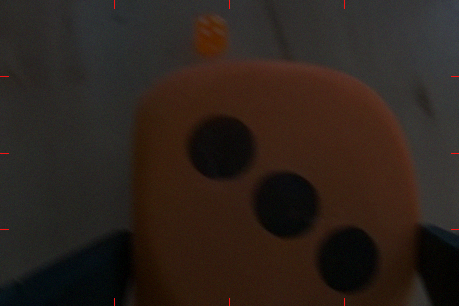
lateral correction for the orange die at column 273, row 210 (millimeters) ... left: 4
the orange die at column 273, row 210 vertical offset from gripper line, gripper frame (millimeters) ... up: 13
